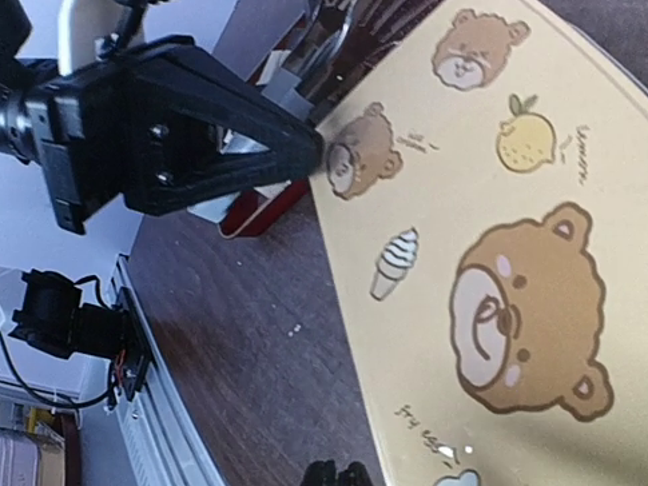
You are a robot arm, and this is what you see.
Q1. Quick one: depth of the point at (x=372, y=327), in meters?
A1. About 0.14 meters.

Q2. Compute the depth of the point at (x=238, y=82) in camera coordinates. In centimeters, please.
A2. About 18 centimeters.

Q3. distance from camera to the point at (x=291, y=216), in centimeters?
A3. About 30 centimeters.

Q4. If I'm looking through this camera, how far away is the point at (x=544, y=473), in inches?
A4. About 3 inches.

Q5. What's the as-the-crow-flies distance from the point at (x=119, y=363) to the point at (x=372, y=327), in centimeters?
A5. About 45 centimeters.

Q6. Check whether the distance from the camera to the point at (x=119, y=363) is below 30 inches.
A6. Yep.

